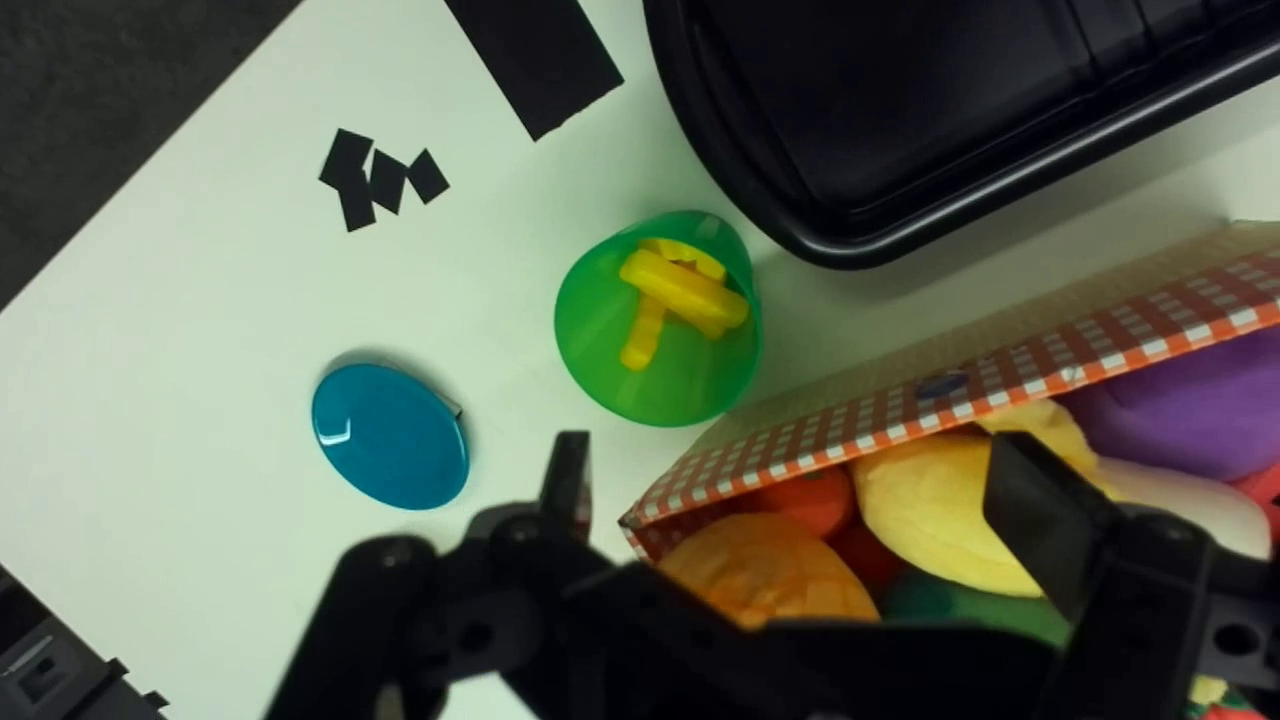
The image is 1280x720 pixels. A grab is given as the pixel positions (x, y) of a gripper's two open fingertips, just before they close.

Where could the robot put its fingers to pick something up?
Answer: [[584, 246], [787, 288]]

